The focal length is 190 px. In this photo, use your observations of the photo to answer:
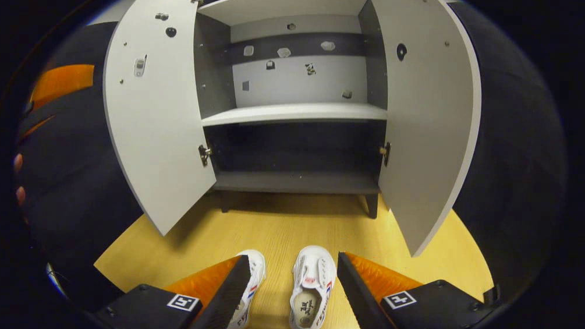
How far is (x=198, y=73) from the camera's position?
411 mm

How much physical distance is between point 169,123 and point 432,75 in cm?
47.3

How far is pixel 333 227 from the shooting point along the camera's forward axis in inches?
19.04

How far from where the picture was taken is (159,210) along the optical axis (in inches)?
11.58

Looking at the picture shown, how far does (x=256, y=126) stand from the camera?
0.701 meters

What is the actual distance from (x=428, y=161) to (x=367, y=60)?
51.3 centimetres

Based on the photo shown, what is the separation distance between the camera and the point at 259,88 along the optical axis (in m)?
0.656

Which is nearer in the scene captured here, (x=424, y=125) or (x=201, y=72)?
(x=424, y=125)

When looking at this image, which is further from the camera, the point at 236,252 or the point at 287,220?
the point at 287,220

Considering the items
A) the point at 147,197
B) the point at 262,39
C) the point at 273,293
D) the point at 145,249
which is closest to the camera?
the point at 147,197

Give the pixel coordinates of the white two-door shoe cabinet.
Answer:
(295, 114)

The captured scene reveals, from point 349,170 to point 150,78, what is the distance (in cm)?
56.9

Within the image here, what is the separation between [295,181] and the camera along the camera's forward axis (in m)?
0.503

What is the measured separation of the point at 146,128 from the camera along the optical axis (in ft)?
0.860

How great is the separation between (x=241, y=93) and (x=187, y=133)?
369mm

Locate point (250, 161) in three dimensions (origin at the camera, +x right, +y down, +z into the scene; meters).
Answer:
(-0.152, -0.015, 0.655)

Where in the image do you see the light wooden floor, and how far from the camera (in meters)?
(277, 233), 0.477 meters

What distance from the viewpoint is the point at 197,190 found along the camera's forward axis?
1.404ft

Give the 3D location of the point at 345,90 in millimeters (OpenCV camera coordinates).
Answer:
(192, -307, 614)
